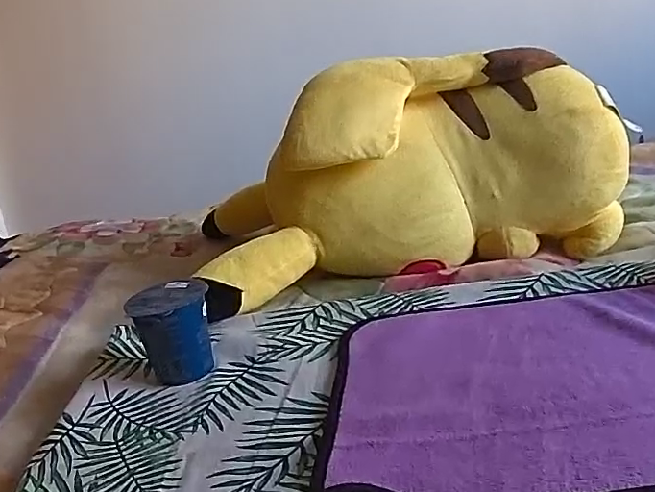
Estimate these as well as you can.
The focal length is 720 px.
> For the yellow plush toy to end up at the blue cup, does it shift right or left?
left
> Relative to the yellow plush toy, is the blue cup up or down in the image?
down
